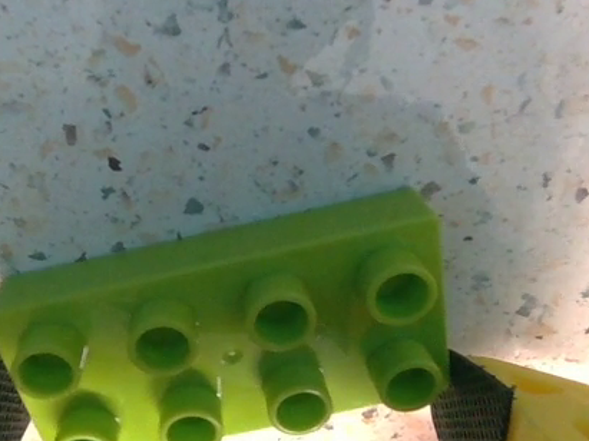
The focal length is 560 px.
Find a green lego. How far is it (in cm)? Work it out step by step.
Position in the image: (280, 322)
Edge pixels: (16, 386), (441, 292)
Apparent size = √((441 - 16)² + (386 - 292)²) = 435 px
Real size ≈ 5.9 cm
Depth = focal length · real size / apparent size = 560 · 5.9 / 435 = 7.6 cm
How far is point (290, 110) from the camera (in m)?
0.076
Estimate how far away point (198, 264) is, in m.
0.077
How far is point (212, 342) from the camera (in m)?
0.081
